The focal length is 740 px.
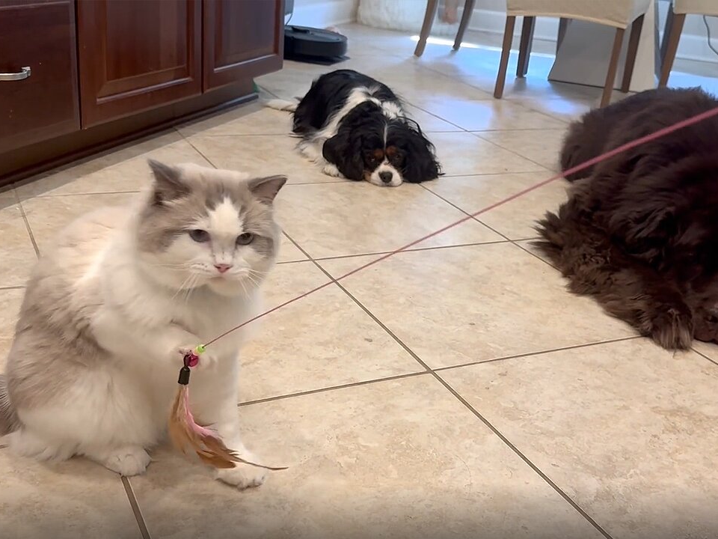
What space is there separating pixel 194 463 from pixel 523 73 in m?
4.29

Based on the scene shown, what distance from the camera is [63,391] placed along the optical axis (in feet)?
3.46

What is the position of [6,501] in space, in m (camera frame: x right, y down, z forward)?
(-0.51, 0.33, 1.07)

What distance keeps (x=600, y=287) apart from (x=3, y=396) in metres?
1.41

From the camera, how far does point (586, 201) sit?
210cm

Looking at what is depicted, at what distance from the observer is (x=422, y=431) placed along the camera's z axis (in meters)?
1.32

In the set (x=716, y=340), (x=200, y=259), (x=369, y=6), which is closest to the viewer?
(x=200, y=259)

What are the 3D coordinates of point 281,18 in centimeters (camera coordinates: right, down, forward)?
(-37, -119, 350)

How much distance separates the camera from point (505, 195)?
2646mm

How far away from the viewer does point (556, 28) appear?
628cm

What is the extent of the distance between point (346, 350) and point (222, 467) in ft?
1.70

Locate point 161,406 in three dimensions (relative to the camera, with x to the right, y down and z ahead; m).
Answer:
(-0.30, 0.21, 1.14)

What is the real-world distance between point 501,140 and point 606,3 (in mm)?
1050

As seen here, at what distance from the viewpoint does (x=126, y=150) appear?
2.70 metres

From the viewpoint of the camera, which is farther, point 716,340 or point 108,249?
point 716,340

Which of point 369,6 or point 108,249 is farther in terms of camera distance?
point 369,6

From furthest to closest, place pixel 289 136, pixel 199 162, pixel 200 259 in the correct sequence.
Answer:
pixel 289 136 > pixel 199 162 > pixel 200 259

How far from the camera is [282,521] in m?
1.08

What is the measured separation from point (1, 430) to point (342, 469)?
21.6 inches

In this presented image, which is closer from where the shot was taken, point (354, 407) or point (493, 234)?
point (354, 407)

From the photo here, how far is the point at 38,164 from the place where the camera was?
238 cm

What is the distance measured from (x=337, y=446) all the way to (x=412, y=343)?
1.35ft

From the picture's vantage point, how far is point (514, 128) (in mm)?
3577
